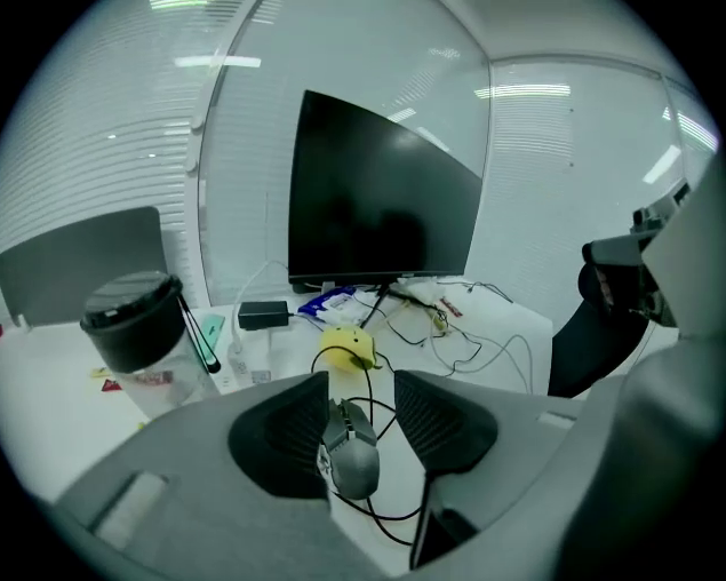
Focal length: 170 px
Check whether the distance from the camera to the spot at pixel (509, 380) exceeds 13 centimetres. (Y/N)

Y

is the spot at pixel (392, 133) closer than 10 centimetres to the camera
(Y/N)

N

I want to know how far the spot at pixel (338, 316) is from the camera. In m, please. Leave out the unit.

0.383

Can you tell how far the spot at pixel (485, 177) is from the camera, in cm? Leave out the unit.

81.8

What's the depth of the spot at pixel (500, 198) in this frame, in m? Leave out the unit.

0.777

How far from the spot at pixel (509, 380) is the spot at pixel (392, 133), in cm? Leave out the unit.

59.6

